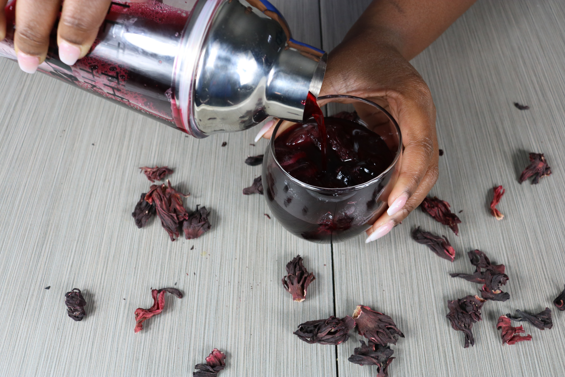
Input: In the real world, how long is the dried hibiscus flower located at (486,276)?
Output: Approximately 4.5 centimeters
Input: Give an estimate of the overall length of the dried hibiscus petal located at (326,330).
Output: Approximately 4.4 centimeters
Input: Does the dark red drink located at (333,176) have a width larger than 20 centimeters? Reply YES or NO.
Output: NO
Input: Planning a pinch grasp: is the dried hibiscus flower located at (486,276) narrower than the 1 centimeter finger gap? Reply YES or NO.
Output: NO
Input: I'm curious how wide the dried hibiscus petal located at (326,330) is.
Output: Approximately 1.7 centimeters
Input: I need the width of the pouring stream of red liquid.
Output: Approximately 1.2 centimeters
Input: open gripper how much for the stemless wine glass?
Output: Approximately 10.1 centimeters
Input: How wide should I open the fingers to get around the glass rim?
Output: Approximately 7.7 centimeters
